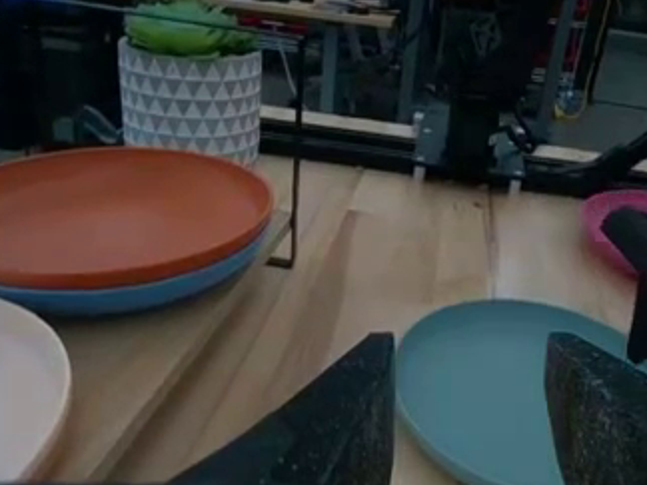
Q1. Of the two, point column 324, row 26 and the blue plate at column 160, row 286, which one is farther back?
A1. Point column 324, row 26

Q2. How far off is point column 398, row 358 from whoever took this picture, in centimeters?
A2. ~39.2 centimeters

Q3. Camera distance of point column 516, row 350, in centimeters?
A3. ~41.1 centimeters

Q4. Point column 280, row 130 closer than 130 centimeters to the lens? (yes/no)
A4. Yes

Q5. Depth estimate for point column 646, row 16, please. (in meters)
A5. ~4.507 meters

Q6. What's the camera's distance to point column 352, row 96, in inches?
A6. ~121.5 inches

